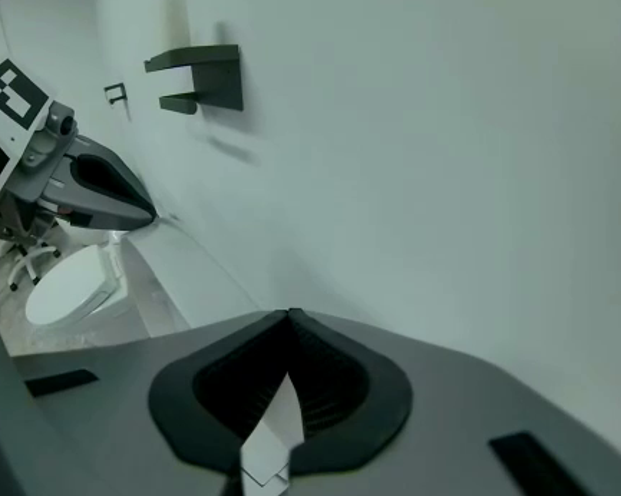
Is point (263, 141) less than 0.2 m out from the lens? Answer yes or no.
no
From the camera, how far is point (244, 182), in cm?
around 38.1 cm
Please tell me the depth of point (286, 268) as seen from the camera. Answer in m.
around 0.449 m
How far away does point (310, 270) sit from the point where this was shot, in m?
around 0.392 m
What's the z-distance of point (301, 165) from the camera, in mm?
around 269 mm
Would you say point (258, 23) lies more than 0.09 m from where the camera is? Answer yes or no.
yes
